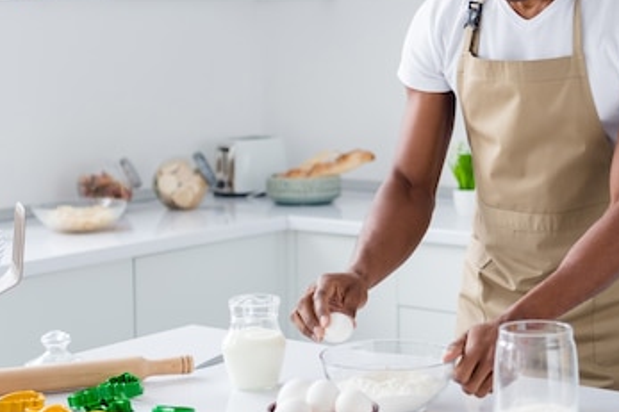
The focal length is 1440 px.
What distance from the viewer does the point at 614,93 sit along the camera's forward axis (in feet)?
7.62

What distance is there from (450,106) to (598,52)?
31cm

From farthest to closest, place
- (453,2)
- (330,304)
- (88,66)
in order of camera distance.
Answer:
(88,66) → (453,2) → (330,304)

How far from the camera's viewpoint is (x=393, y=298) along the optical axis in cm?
380

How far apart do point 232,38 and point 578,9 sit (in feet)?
7.76

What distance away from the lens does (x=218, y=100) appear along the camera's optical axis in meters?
4.55

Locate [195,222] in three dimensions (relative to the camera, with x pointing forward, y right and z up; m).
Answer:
(3.91, -0.31, -0.04)

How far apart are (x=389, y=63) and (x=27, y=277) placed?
4.97 ft

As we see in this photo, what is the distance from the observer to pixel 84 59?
4088 millimetres

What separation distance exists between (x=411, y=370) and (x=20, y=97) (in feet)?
7.54

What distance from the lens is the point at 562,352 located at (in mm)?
1616

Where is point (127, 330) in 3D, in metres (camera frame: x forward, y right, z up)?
(3.58, -0.44, -0.30)

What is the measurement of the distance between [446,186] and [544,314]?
2.33m

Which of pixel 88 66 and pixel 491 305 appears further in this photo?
pixel 88 66

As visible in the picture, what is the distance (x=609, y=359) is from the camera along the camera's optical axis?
2.38 meters

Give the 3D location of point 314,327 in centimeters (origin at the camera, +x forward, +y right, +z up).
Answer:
(207, 1, -17)

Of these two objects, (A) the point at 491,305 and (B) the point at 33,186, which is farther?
(B) the point at 33,186

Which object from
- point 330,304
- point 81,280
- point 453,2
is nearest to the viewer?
point 330,304

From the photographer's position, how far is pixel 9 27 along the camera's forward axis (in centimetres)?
387

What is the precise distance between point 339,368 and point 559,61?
2.41ft

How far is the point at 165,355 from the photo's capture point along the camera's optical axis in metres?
2.34

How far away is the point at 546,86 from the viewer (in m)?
2.35

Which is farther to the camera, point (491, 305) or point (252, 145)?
point (252, 145)
